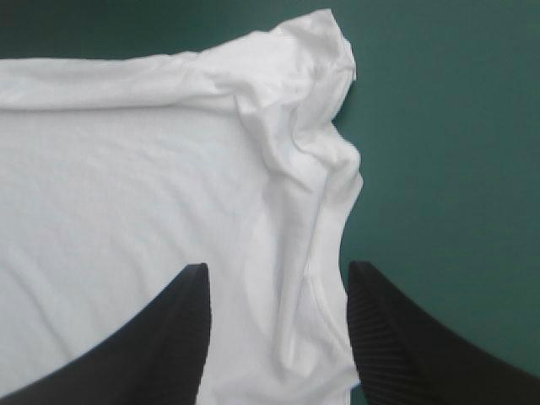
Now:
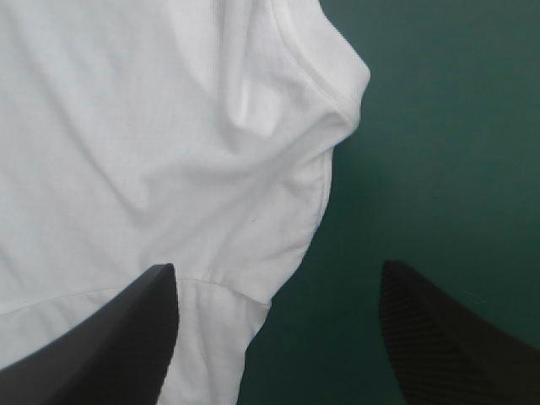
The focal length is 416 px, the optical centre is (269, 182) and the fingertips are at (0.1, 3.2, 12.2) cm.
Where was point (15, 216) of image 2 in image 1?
out of view
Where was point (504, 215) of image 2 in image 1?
out of view
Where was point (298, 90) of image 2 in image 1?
[329, 348]
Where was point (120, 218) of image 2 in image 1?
out of view
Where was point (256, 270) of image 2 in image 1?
out of view
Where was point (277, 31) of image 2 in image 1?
[315, 303]
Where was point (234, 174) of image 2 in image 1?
[282, 399]
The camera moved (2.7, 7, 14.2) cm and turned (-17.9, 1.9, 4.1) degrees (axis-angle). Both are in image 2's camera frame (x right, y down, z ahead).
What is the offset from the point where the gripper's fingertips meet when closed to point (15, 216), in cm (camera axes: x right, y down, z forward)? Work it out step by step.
In image 1: out of view, so can't triangulate
Depth ≈ 25.9 cm
Right of the camera ≈ -15.6 cm
Down from the camera ≈ 2.1 cm
From the fingertips = (right, down, depth) − fingertips = (-15.6, 2.1, 25.9) − (0.1, 3.2, 12.2) = (-15.7, -1.1, 13.7) cm
Between the fingers? no
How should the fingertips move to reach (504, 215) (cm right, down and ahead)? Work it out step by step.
In image 1: out of view, so can't triangulate
Depth ≈ 23.0 cm
Right of the camera = (x − centre x) × depth ÷ focal length = (504 − 269) × 23.0 ÷ 416 = 13.0 cm
Down from the camera = (y − centre y) × depth ÷ focal length = (215 − 182) × 23.0 ÷ 416 = 1.8 cm
From the fingertips = (right, down, depth) − fingertips = (13.0, 1.8, 23.0) − (0.1, 3.2, 12.2) = (12.9, -1.4, 10.8) cm
Between the fingers? no
